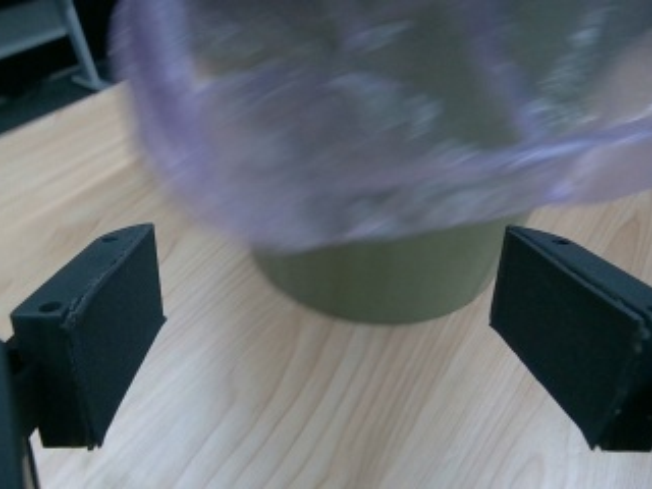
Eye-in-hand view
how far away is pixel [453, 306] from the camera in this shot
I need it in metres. 0.243 m
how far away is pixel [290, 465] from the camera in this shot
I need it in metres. 0.187 m
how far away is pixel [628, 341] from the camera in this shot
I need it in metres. 0.071 m
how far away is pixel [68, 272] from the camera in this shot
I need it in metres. 0.075 m
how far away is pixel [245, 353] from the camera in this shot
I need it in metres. 0.225 m
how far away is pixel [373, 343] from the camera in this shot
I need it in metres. 0.232 m
